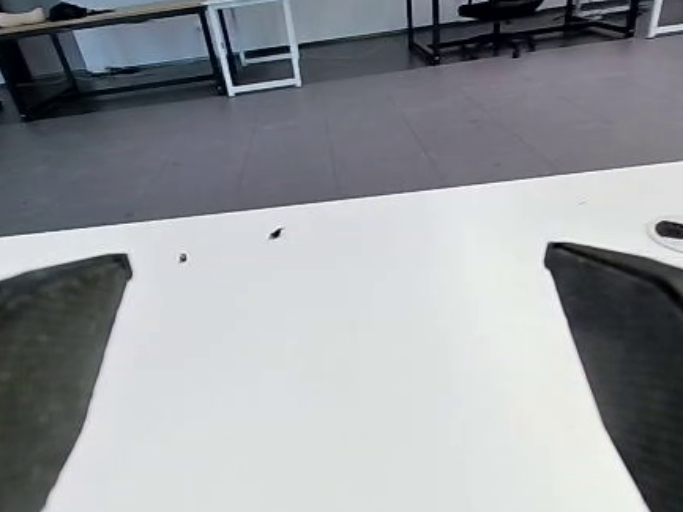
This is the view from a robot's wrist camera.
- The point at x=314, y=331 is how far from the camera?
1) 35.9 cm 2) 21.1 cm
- 1
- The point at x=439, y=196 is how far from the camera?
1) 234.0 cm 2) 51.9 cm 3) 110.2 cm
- 2
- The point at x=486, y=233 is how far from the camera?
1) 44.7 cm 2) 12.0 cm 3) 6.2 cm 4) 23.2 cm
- 1
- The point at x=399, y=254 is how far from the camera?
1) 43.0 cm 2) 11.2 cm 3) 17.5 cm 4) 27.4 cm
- 1
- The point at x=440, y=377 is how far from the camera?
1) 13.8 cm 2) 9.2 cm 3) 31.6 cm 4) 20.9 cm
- 3
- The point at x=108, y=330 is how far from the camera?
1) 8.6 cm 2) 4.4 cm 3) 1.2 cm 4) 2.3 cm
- 1
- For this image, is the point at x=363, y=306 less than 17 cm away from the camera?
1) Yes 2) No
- 2
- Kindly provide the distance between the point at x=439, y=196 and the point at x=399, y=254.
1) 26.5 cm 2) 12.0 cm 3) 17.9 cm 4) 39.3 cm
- 2
